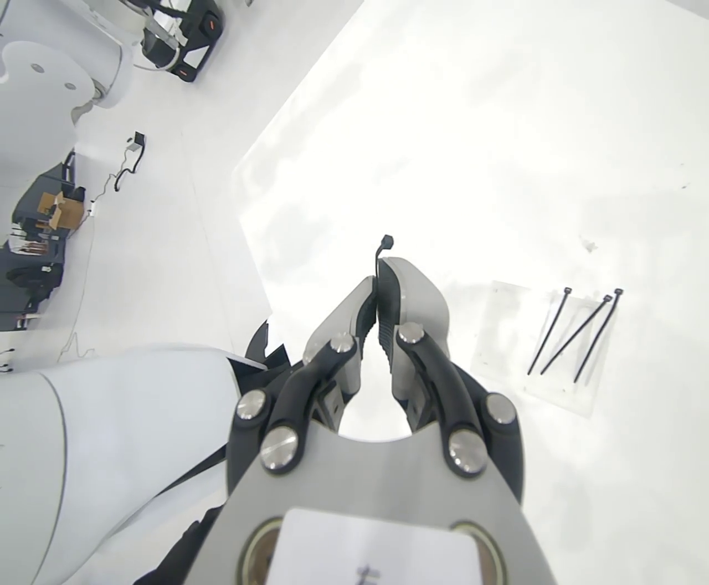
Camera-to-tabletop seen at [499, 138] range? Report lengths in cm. 28.8
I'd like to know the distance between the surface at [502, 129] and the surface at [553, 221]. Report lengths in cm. 12.5
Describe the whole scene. A grey two-fingered gripper holds a thin black strip with a small head above a white work surface. To the right, three similar black strips lie on a clear, flat piece of plastic. White robot-like parts, a cardboard box and some dark equipment and cables are visible on the left, around a pale floor.
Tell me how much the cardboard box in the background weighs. The photo can't show how much the cardboard box weighs.
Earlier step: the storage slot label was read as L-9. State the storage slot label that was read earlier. L-9
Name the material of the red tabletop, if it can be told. The tabletop is white, not red; its material isn't clear.
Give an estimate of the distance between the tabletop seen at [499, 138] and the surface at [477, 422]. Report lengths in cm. 32.2
